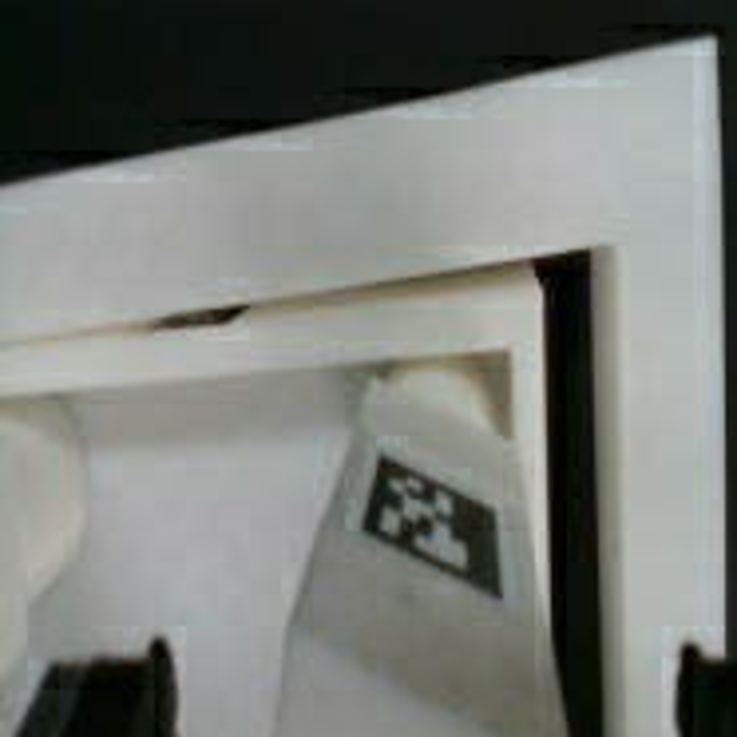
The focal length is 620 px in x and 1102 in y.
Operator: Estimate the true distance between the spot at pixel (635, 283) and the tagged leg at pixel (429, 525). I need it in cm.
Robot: They're about 6.1 centimetres apart.
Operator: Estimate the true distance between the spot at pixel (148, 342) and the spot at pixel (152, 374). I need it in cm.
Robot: They're about 0.4 centimetres apart.
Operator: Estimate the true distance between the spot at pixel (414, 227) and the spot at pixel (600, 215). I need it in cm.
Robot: They're about 3.9 centimetres apart.
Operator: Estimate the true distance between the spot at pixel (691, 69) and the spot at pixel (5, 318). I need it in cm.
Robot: They're about 15.8 centimetres apart.
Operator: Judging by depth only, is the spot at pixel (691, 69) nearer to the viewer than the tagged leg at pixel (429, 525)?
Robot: No
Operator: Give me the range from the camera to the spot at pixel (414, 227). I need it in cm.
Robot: Somewhere near 13.5 centimetres.
